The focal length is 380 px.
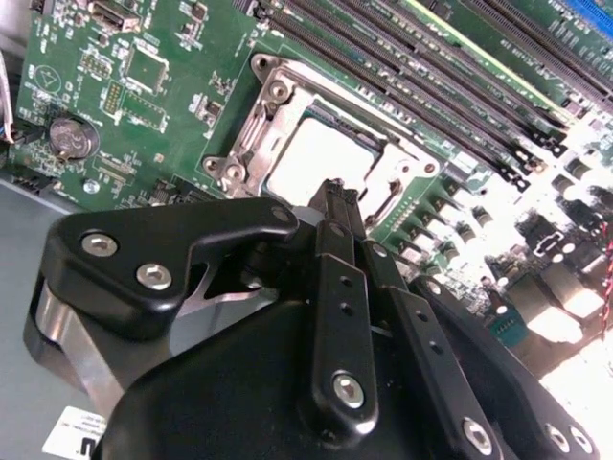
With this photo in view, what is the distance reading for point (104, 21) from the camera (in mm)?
151

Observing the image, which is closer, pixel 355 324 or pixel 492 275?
pixel 355 324

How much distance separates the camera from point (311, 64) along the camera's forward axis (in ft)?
0.546

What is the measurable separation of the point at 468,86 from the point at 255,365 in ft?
0.503

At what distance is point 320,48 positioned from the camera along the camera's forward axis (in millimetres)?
161

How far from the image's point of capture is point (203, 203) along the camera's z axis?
10.1 cm

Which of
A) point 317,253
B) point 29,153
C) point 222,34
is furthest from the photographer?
point 29,153

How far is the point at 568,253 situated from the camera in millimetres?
206

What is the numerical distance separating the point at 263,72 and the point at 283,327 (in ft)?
0.419

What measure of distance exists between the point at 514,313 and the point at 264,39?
20.9cm

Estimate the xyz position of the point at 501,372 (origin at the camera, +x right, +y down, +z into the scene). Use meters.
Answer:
(0.048, 0.035, 0.092)

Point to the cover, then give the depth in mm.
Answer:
(279, 101), 170 mm

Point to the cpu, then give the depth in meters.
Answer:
[311, 158], 0.180 meters

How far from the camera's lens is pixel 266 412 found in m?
0.062

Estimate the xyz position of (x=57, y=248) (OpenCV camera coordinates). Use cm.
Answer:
(-4.5, 0.4, 6.8)

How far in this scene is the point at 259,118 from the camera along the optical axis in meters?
0.174

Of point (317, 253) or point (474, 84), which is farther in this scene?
point (474, 84)

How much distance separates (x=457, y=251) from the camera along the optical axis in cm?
20.9

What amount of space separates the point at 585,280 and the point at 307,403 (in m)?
0.197
